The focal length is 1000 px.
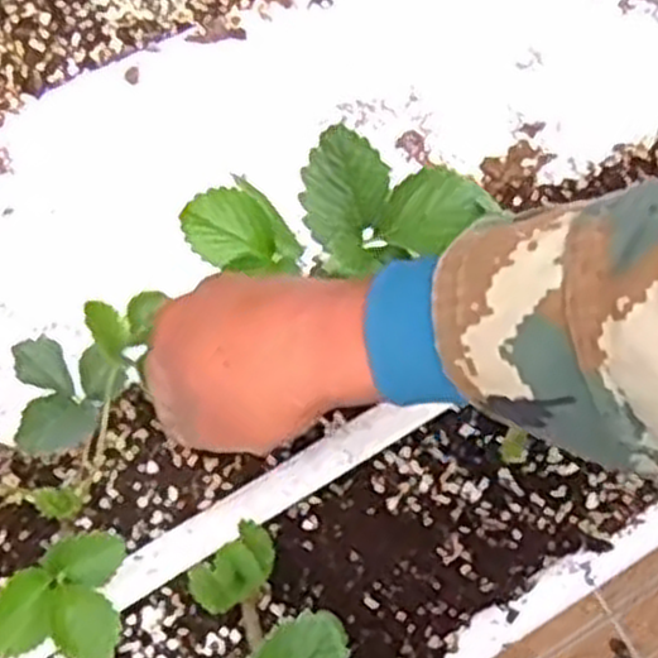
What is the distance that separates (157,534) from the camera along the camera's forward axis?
0.50 metres

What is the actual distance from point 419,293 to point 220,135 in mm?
310

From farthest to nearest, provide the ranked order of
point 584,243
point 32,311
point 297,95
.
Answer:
point 297,95 > point 32,311 > point 584,243

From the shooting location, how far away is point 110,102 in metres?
0.66

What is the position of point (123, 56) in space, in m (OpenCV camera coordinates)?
(-0.137, -0.181, 0.677)

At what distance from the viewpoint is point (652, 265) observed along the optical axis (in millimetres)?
323

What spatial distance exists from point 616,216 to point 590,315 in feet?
0.12

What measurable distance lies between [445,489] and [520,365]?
0.17 metres

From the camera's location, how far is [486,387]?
0.36 metres

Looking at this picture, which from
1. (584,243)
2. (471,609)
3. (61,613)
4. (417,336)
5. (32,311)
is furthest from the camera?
(32,311)

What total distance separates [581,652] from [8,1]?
0.57m

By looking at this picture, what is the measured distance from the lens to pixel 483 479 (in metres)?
0.51

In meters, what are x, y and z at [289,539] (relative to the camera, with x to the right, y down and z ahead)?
(-0.019, 0.103, 0.489)

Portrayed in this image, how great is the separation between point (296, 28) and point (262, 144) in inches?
3.72

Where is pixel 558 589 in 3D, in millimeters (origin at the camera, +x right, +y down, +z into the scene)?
(110, 124, 474)

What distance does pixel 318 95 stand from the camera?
2.173 ft

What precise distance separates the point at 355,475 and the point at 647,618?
279mm

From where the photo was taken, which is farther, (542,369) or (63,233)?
(63,233)

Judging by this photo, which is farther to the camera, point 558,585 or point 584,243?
point 558,585

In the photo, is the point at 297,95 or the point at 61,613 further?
the point at 297,95

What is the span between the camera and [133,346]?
47.8 centimetres

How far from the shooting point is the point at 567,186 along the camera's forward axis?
0.63 metres

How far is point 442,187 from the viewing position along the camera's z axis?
0.42 metres
